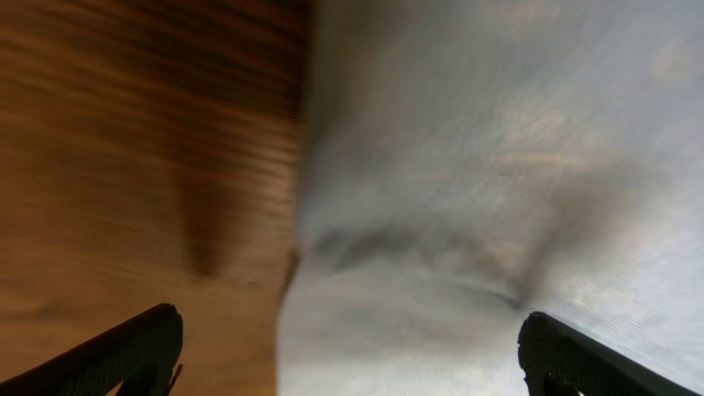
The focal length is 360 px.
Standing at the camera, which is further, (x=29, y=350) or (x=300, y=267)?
(x=29, y=350)

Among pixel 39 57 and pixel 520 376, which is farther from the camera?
pixel 520 376

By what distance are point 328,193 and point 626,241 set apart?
0.08 metres

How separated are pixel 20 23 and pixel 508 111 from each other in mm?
98

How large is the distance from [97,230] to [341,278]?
0.222 feet

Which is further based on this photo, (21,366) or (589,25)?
(21,366)

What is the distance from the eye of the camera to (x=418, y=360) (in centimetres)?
12.2

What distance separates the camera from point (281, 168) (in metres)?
0.08

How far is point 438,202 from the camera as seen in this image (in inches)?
3.42

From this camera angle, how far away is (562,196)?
0.08 meters

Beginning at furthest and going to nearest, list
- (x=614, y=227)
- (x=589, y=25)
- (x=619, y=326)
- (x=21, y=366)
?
(x=21, y=366)
(x=619, y=326)
(x=614, y=227)
(x=589, y=25)

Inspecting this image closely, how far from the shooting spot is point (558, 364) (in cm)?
7.9

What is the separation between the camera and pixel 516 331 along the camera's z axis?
112 millimetres

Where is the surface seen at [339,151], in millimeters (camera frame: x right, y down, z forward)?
(-3, -11, 80)

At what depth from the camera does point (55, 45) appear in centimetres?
7.0

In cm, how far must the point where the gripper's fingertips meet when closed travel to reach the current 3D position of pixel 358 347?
2.9

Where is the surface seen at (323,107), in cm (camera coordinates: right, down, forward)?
(-0.6, -1.9, 7.5)

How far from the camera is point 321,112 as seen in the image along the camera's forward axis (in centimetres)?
7.6

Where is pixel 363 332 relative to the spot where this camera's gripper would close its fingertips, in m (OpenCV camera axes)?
(0.004, 0.009, 0.020)

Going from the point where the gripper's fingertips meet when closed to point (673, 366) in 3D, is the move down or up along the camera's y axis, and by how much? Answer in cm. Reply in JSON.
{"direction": "down", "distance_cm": 2.2}

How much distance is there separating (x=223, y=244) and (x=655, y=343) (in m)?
0.14

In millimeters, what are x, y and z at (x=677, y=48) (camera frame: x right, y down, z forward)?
(61, -28, 66)

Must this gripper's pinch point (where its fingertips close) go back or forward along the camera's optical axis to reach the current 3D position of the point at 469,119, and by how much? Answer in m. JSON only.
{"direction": "back", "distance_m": 0.020}

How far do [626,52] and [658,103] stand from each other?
14 mm

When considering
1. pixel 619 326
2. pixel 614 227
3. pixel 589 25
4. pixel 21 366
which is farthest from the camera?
pixel 21 366

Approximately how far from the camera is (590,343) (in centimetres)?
7.4

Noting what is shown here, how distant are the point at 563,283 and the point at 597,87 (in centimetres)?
5.5
